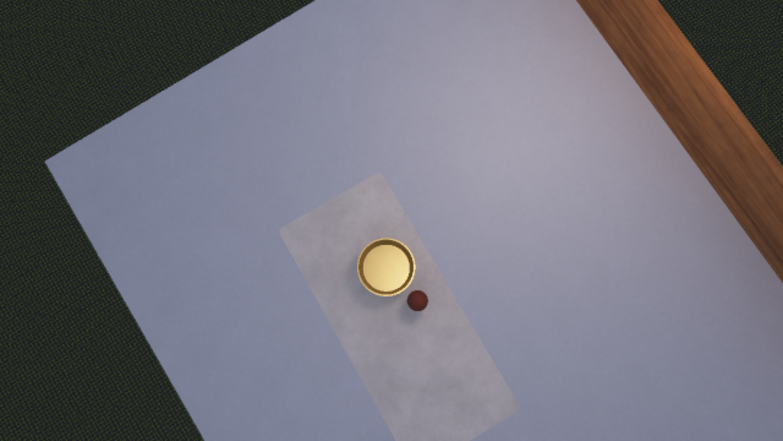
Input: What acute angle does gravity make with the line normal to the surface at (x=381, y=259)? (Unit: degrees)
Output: 0
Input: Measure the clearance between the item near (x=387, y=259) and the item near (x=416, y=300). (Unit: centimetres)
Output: 1.3
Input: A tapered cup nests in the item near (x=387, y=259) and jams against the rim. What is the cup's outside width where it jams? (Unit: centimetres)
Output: 10.4
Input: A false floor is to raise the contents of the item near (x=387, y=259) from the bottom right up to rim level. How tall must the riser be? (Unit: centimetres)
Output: 2.6
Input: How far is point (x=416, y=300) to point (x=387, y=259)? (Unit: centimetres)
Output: 10.3
